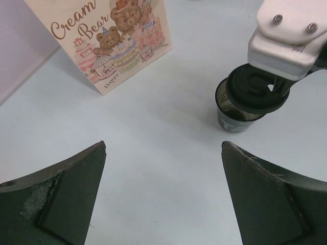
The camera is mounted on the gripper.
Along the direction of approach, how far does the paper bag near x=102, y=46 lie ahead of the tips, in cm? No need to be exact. 27 centimetres ahead.
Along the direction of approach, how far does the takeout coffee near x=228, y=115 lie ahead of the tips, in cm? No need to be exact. 12 centimetres ahead.
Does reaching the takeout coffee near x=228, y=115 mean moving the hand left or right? The answer is right.
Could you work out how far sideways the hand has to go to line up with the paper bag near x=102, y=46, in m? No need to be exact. About 0.12 metres left, I think.
